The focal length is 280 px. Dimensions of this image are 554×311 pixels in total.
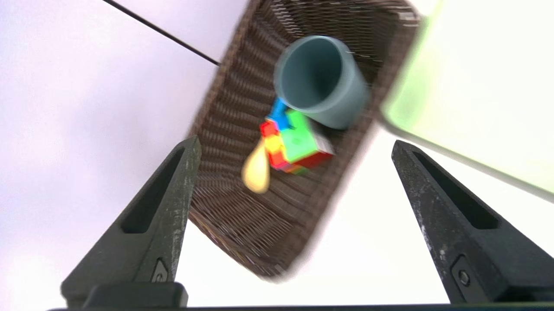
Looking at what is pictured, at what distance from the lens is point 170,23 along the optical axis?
11.05 inches

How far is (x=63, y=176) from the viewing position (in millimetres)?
277

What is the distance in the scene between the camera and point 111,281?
60 mm

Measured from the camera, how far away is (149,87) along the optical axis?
29.7 cm

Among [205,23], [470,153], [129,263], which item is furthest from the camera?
[205,23]

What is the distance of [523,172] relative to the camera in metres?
0.257

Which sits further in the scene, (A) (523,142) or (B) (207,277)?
(B) (207,277)

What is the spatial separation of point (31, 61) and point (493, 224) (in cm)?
30.8

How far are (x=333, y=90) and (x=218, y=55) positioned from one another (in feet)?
0.493

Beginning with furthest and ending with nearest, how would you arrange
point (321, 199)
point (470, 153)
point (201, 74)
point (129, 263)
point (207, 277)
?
point (207, 277)
point (201, 74)
point (470, 153)
point (321, 199)
point (129, 263)

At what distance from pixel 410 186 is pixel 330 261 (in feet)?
0.865

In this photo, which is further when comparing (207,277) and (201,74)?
(207,277)

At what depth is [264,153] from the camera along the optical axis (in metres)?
0.386

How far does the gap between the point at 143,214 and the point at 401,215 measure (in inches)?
11.55

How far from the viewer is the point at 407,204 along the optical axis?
308mm

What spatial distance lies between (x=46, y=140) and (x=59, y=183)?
50 millimetres

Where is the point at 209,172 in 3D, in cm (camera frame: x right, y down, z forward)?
(-9.3, 2.2, 38.7)

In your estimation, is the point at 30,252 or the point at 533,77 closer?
the point at 533,77

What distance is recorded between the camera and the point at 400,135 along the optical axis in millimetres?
322

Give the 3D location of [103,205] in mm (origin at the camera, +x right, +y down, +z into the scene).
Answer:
(-202, 56, 322)

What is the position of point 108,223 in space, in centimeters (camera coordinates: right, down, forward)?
(-20.5, 8.2, 33.8)

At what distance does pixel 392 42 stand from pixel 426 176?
0.227m

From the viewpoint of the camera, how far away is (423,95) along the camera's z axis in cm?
31.3
